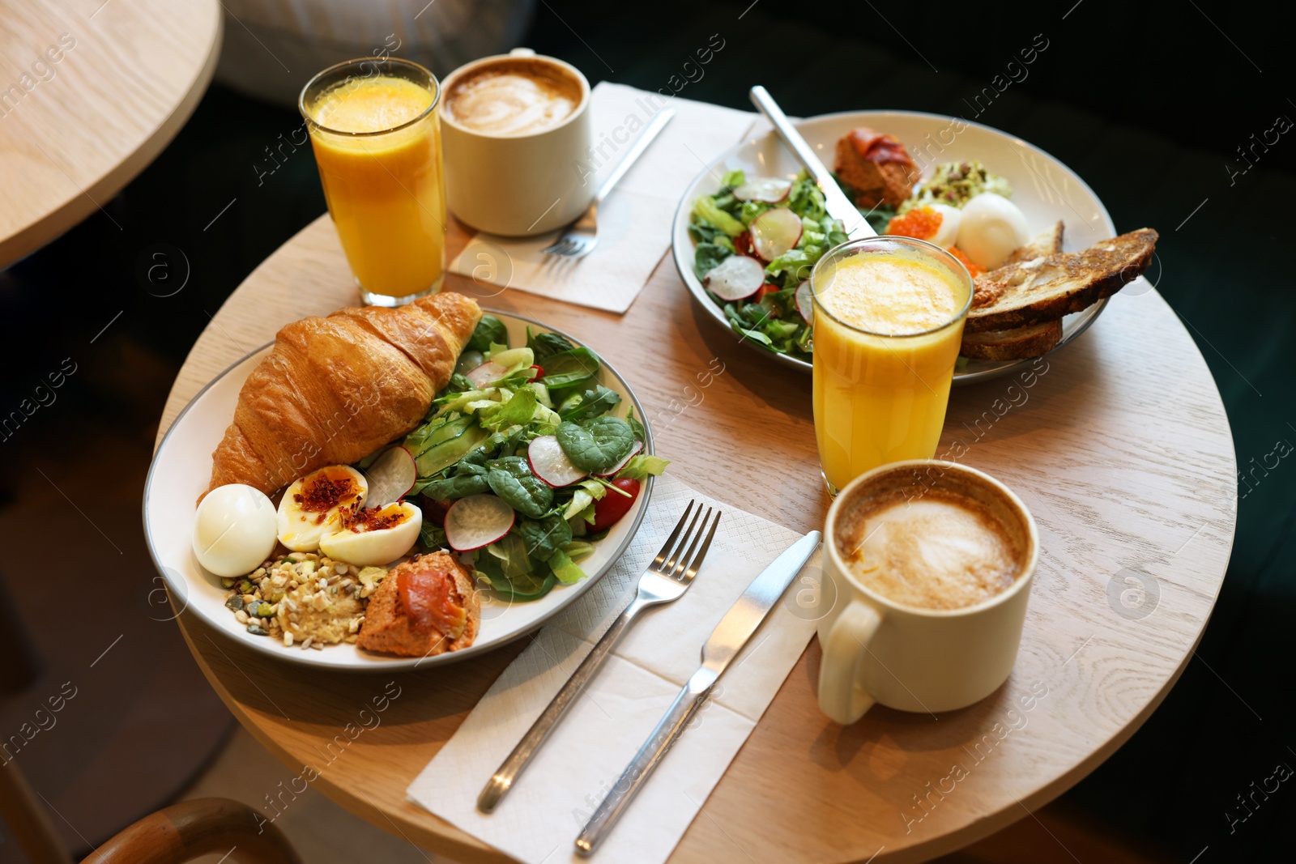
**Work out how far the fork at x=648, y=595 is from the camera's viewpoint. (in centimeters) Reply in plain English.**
The camera is separated from the fork at x=648, y=595 by 65.7 centimeters.

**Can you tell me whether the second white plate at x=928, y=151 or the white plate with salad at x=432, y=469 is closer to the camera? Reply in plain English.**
Of the second white plate at x=928, y=151 and the white plate with salad at x=432, y=469, the one in front from the camera's view is the white plate with salad.

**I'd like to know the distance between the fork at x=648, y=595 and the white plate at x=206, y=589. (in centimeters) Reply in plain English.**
As the crow flies, the fork at x=648, y=595 to the white plate at x=206, y=589 is 21.0 centimeters.

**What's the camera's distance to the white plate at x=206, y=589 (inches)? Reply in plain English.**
The z-distance from the camera to the white plate at x=206, y=589 is 25.4 inches.

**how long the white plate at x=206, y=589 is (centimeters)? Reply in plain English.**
At full length, the white plate at x=206, y=589 measures close to 23.5 centimeters.

